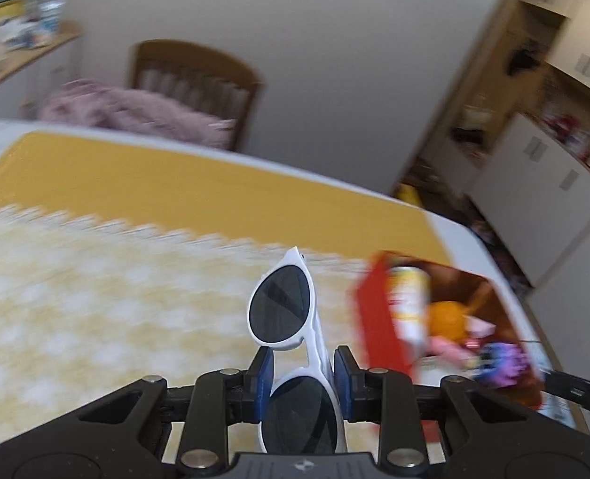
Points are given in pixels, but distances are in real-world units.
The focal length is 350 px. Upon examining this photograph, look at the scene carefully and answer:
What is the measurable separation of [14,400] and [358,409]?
25.0 cm

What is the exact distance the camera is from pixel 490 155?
2.334m

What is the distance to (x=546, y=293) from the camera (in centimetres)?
172.3

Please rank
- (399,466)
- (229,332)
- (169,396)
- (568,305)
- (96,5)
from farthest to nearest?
(568,305)
(96,5)
(229,332)
(169,396)
(399,466)

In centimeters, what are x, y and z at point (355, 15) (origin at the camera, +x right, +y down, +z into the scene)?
(18.5, -72.4, 95.1)

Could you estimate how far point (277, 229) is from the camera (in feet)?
1.386

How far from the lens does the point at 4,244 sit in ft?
0.871

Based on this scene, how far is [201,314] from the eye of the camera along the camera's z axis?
29.9 centimetres

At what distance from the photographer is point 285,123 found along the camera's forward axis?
119.1cm

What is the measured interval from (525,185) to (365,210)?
207.8cm

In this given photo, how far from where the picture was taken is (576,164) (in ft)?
5.268

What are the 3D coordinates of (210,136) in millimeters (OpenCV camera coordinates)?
(-207, -258, 829)

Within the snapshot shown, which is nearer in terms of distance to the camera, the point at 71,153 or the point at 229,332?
the point at 229,332

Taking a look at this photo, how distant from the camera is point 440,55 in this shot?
3.479 feet

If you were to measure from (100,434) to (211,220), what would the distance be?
34.7 centimetres

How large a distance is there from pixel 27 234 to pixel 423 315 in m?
0.411

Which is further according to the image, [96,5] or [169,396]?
[96,5]

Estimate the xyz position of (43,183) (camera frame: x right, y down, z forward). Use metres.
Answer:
(-0.305, -0.076, 0.344)

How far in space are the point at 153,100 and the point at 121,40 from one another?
0.297 m

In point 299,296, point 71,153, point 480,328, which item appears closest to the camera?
point 299,296

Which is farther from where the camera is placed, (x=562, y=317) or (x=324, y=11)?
(x=562, y=317)

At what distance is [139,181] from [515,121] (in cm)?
259.6

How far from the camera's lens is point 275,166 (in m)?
0.533
